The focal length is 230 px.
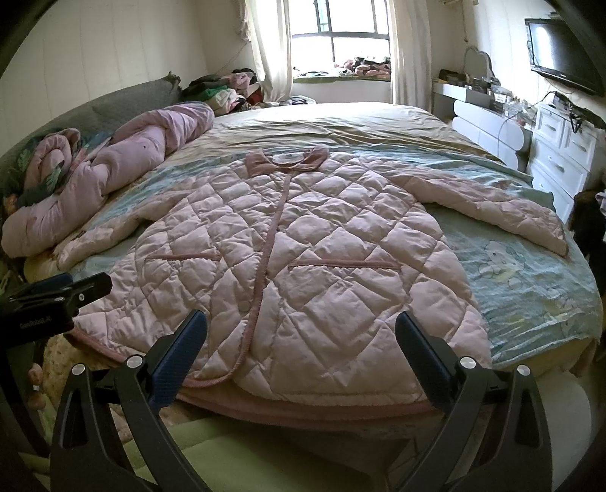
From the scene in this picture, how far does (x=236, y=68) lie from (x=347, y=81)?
4.731ft

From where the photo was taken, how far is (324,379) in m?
0.188

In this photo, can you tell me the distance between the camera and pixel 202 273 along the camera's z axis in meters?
0.291

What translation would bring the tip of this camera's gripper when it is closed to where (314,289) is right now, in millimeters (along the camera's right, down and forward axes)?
(13, 10, 126)

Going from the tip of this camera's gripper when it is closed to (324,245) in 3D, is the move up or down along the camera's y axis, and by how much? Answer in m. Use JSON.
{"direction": "up", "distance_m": 0.040}

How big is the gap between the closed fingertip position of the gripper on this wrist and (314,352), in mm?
96

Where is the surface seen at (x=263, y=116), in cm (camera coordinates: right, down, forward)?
(-26.3, -90.1, 139.7)

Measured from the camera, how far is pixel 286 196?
0.454 meters

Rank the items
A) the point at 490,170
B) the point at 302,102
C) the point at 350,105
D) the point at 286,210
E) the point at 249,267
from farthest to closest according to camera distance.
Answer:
the point at 302,102, the point at 350,105, the point at 490,170, the point at 286,210, the point at 249,267

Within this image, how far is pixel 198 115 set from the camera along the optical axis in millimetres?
1156

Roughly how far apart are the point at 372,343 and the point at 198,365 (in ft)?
0.611

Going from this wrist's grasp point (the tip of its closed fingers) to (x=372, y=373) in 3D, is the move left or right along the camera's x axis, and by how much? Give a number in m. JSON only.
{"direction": "right", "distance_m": 0.062}

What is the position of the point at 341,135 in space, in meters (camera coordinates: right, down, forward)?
(0.153, -0.438, 0.820)

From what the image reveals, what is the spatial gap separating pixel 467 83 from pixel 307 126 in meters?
2.405

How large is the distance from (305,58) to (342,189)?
3309mm

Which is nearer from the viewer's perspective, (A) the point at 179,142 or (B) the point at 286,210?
(B) the point at 286,210

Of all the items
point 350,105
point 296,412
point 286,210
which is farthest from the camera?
point 350,105

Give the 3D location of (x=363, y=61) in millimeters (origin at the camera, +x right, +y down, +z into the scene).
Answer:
(774, -2370, 2157)

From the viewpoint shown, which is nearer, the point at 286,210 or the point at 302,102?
the point at 286,210

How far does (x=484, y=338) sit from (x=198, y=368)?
30.5cm

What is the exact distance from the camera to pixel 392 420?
0.169m

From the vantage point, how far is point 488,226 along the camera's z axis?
13.40 inches

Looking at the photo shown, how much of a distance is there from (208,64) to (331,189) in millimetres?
3280

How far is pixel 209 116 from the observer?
1238 millimetres

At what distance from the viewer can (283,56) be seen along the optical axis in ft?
6.670

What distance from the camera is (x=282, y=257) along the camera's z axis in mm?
306
